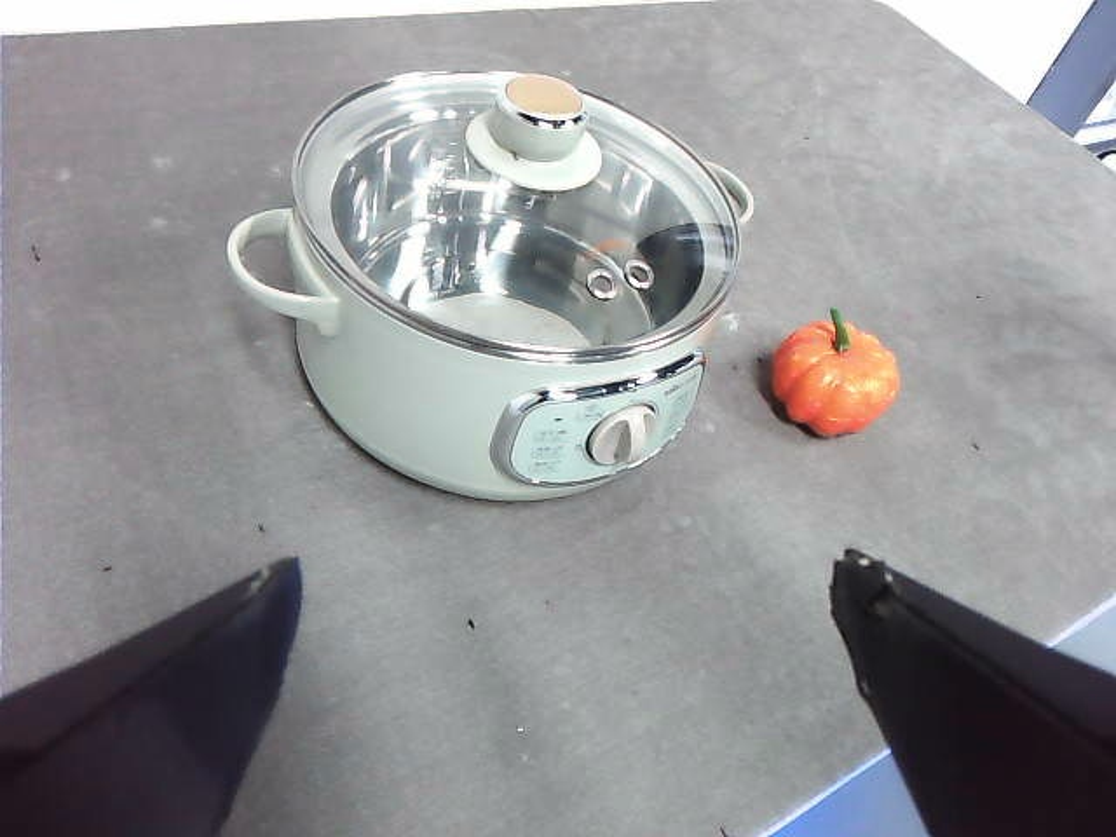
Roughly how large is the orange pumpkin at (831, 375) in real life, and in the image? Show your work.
Physical size ≈ 7.8 cm
Edges: (791, 335), (874, 418)
Size in pixels = √((874 - 791)² + (418 - 335)²) = 117 px
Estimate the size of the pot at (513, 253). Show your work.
Physical size ≈ 23.3 cm
Edges: (293, 180), (698, 383)
Size in pixels = √((698 - 293)² + (383 - 180)²) = 453 px
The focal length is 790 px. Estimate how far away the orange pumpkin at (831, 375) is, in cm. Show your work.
Depth = focal length · physical size / size in pixels = 790 · 7.8 / 117 = 52.7 cm
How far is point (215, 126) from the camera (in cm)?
64.5
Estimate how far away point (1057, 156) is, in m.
0.910
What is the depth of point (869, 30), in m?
1.046
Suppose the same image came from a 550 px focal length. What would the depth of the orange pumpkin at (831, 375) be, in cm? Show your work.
Depth = focal length · physical size / size in pixels = 550 · 7.8 / 117 = 36.7 cm
